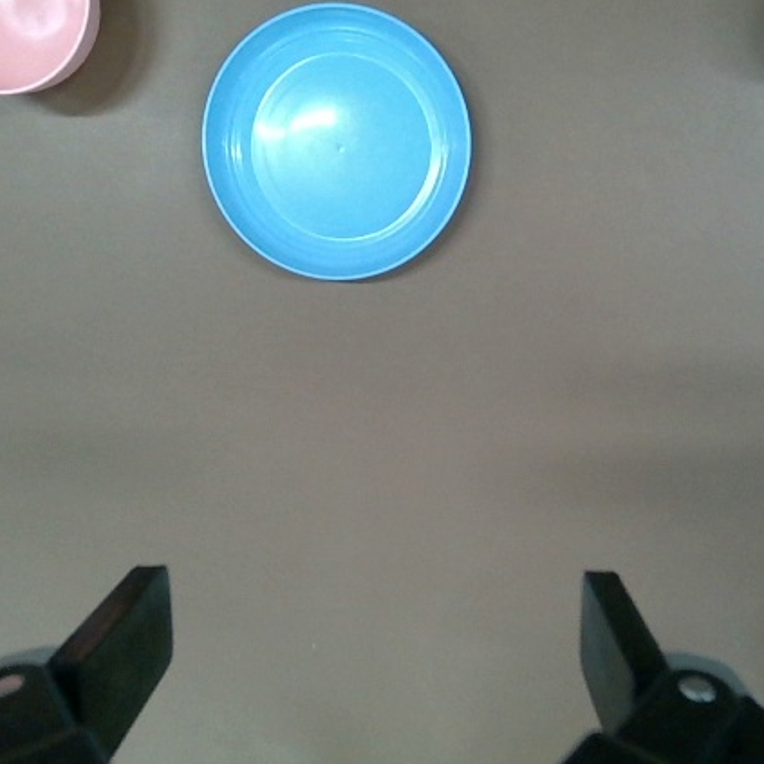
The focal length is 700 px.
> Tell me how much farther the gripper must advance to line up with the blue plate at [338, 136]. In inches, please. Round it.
About 15 inches.
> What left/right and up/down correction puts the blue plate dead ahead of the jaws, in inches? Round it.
Shift it 2 inches to the left and 7 inches up.
